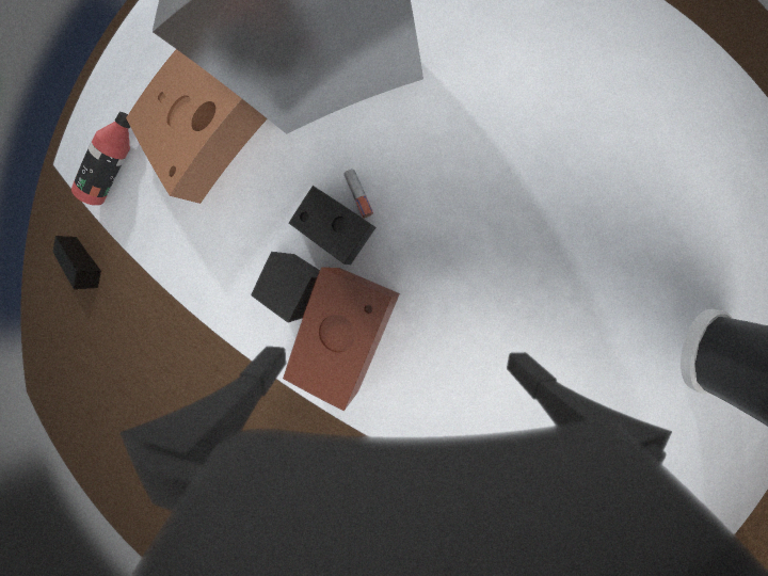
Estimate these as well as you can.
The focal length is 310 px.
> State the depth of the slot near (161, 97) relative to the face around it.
0.4 centimeters
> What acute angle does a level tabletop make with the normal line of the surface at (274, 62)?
0°
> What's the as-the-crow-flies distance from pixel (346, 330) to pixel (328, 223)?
8.9 centimeters
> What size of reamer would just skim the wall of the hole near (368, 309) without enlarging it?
0.6 centimeters
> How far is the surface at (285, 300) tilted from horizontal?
0°
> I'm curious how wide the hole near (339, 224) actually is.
1.4 centimeters
